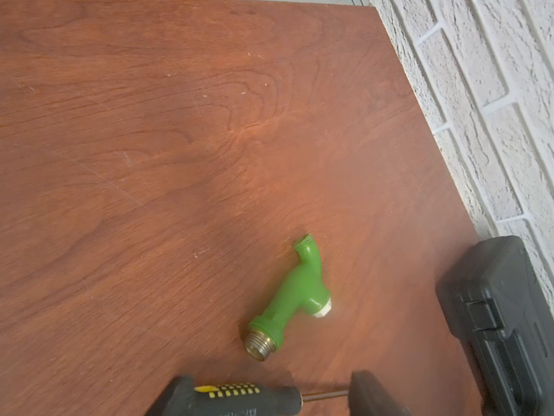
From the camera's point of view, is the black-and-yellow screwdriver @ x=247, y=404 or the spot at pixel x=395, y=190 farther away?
The spot at pixel x=395, y=190
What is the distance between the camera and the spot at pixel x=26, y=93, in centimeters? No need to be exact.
18 centimeters
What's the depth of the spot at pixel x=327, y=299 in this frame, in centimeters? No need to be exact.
25 centimeters
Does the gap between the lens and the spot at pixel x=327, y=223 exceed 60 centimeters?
Nope
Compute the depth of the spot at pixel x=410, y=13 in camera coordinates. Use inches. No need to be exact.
20 inches
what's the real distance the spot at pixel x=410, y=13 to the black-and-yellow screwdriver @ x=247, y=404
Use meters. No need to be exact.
0.59 meters
